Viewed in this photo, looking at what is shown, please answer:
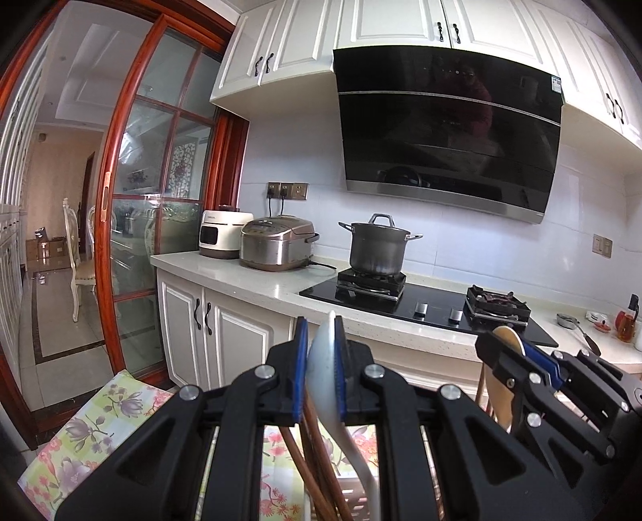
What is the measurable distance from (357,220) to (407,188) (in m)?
0.296

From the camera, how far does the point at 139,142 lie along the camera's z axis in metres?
0.876

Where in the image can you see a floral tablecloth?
(92, 429)

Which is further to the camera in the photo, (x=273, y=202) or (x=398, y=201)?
(x=273, y=202)

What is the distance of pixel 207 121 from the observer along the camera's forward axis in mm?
1222

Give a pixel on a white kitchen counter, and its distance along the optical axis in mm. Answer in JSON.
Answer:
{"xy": [249, 281], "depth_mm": 808}

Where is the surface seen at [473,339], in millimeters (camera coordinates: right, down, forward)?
(371, 182, 495)

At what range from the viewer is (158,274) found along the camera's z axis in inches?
37.95

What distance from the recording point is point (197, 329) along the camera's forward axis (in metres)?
0.880

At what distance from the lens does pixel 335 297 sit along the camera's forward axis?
0.716m

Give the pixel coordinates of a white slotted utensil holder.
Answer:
(355,495)

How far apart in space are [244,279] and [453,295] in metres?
0.791

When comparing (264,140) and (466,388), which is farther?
(264,140)

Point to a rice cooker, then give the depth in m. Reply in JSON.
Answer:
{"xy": [277, 245], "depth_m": 0.940}

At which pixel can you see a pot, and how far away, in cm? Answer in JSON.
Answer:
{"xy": [377, 249], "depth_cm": 77.3}

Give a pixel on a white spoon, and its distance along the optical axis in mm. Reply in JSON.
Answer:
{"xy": [323, 369], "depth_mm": 91}

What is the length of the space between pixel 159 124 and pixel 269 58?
655 mm

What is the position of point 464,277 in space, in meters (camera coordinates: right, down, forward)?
(0.646, 0.063, 0.977)

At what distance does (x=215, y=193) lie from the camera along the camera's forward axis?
139.2cm

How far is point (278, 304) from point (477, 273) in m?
0.868

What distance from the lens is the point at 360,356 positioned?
89mm

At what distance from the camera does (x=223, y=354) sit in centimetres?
83.5

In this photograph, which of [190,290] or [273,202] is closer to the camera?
[190,290]
